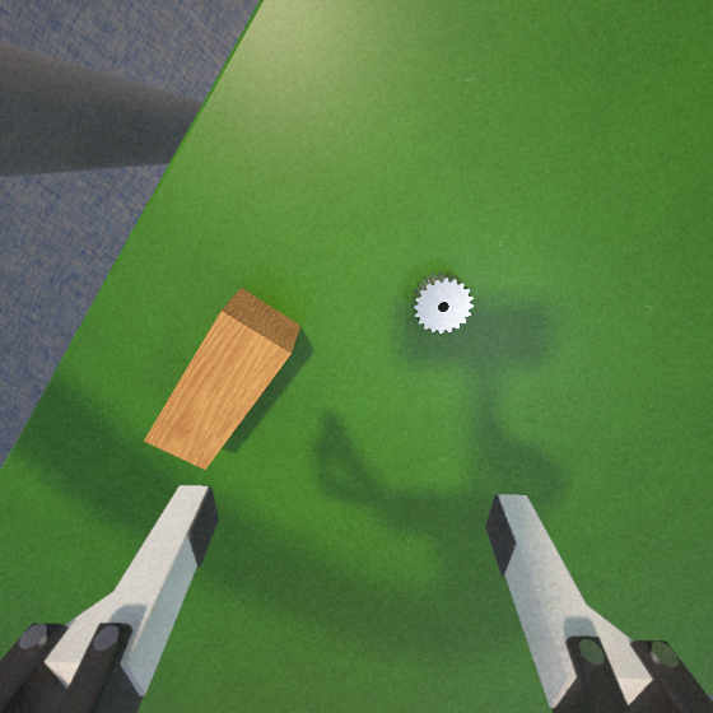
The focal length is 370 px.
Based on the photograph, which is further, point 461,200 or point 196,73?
point 196,73

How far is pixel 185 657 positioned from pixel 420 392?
0.471m

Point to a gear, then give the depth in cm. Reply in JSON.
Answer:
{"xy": [438, 293], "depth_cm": 20.4}

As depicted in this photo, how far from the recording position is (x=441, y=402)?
0.852ft

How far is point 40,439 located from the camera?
0.280 m

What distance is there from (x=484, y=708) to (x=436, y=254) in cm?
64.7

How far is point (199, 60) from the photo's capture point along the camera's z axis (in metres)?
0.909

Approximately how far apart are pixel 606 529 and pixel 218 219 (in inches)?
15.44

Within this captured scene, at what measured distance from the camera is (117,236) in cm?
111.8

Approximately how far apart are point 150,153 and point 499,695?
822 millimetres

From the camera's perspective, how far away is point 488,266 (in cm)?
21.2

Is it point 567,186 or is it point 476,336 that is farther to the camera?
point 476,336

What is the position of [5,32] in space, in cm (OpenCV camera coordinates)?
(-84.3, -77.9, 88.7)

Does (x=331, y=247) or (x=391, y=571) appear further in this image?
(x=391, y=571)

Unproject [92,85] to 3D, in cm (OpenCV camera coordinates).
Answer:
(-23.7, -24.2, 33.0)

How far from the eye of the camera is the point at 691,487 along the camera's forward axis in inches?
11.74

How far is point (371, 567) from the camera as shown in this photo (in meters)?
0.356

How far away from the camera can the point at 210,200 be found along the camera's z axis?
19.6cm

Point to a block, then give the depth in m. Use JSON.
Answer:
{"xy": [224, 378], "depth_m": 0.208}
